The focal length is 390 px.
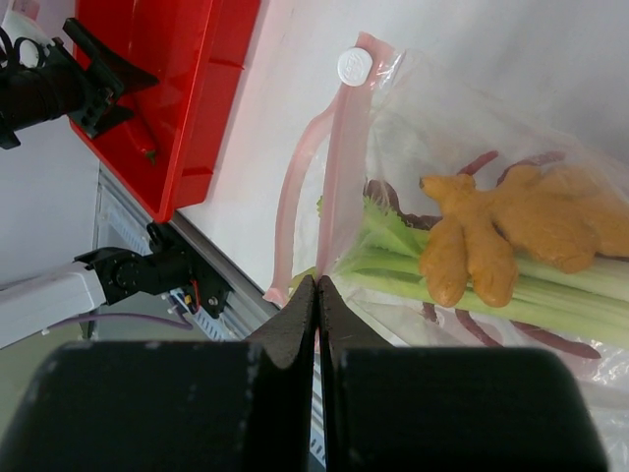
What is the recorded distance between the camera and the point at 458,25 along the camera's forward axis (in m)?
0.314

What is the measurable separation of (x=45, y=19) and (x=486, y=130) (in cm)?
63.4

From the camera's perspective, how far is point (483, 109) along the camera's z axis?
30.4cm

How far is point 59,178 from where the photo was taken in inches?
27.85

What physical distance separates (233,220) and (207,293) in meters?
0.123

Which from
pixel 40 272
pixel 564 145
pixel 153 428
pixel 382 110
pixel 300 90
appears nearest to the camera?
pixel 153 428

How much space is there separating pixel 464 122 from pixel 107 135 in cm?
53.8

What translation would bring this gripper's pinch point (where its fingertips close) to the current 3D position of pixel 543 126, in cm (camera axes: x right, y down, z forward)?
(17.8, -8.8, 13.5)

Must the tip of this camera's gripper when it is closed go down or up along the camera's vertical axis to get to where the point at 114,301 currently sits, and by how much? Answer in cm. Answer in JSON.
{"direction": "down", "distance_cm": 9.0}

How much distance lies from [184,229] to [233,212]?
10.3 centimetres

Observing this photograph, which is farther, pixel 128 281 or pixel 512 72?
pixel 128 281

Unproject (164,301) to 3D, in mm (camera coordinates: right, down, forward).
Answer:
(-265, 145, 679)

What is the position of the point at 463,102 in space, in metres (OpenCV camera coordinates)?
(0.124, -0.097, 0.310)

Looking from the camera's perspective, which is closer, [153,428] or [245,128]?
[153,428]

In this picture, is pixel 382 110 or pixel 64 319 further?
pixel 64 319

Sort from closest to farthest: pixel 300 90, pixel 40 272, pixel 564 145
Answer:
pixel 564 145
pixel 300 90
pixel 40 272

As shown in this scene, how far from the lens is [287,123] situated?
0.443 meters

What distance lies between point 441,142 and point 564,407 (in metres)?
0.300

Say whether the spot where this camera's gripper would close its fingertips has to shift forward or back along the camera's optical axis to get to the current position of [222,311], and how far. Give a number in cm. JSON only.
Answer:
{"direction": "back", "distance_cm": 5.7}

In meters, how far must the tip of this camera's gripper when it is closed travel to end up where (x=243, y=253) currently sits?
0.400

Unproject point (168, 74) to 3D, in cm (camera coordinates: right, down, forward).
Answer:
(-21.0, -21.4, 56.1)

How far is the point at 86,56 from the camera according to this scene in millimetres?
508

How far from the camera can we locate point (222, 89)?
454mm

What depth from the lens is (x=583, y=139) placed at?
0.909 ft

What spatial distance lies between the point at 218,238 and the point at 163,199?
0.115 metres

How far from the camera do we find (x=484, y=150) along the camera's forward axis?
0.295m

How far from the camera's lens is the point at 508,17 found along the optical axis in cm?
29.2
